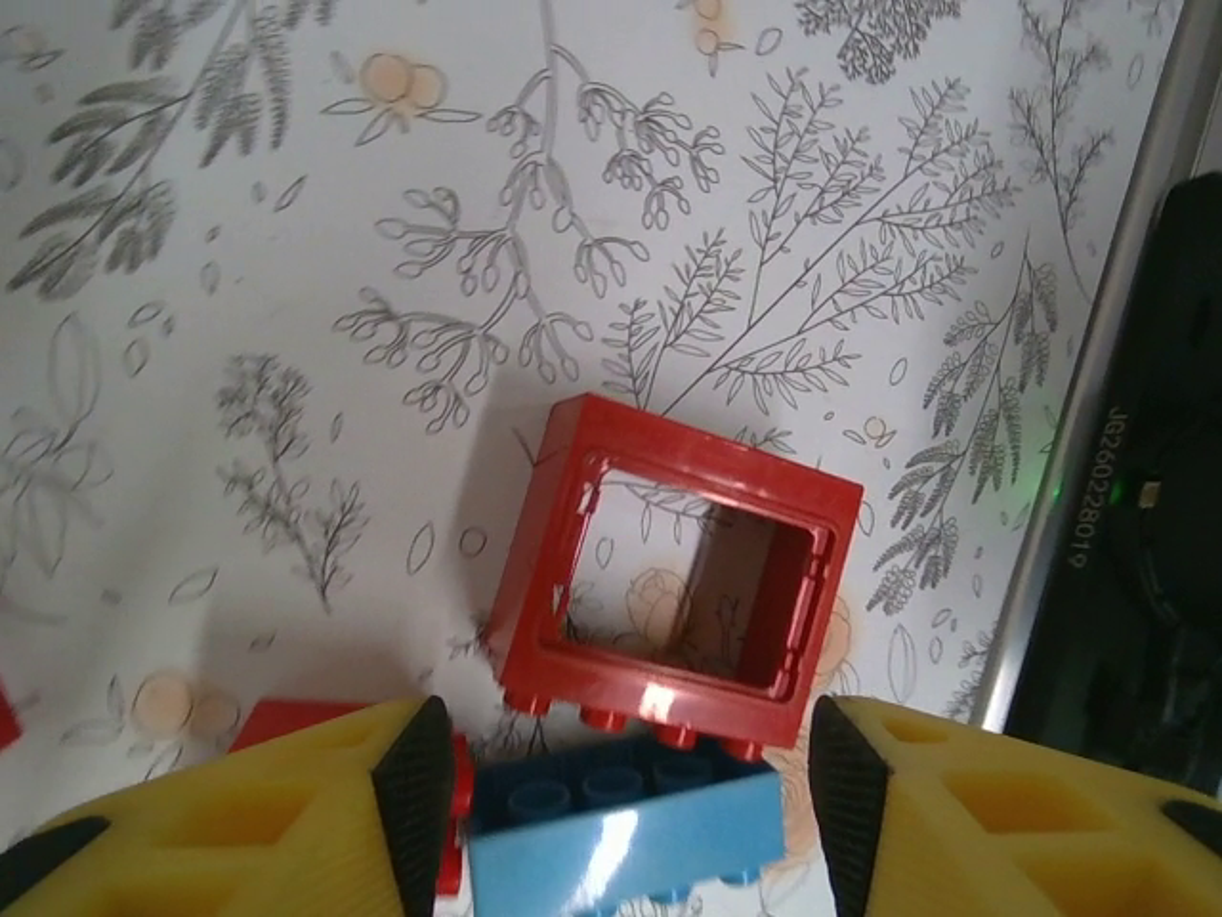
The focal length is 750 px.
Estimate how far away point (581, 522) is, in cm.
14.0
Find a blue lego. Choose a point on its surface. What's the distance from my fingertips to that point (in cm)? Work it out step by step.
Where the fingertips would meet: at (631, 732), depth ≈ 9.4 cm
Blue lego: at (579, 831), depth ≈ 14.0 cm
Ahead = object depth - fingertip depth = 14.0 - 9.4 = 4.6 cm
Right of the fingertips ≈ -0.9 cm
Down from the fingertips ≈ 3.6 cm
Distance = √(ahead² + right² + down²) = √(4.6² + (-0.9)² + 3.6²) = 5.9 cm
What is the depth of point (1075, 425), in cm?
21.2
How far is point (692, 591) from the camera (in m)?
0.18
